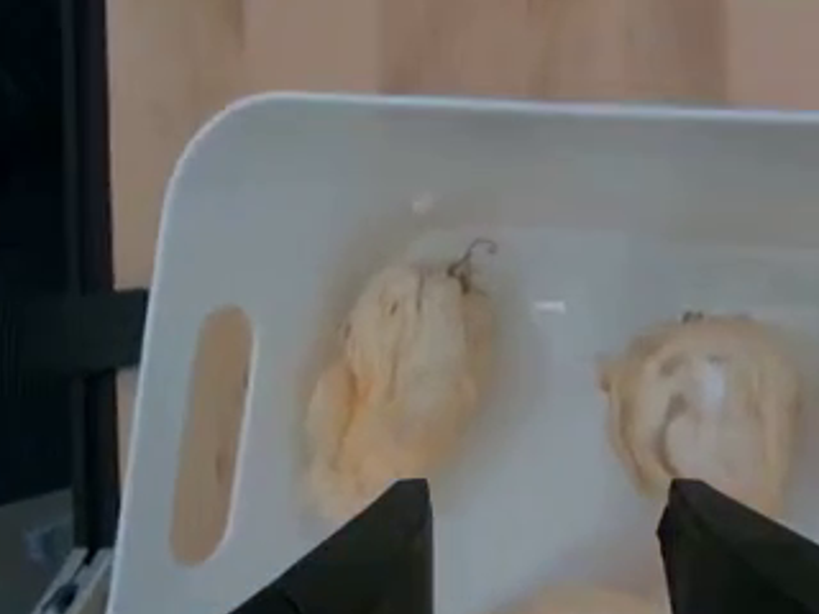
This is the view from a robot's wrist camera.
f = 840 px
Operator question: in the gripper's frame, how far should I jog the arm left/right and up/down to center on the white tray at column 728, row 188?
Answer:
right by 48 millimetres; up by 27 millimetres
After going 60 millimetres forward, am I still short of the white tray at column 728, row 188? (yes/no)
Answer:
yes
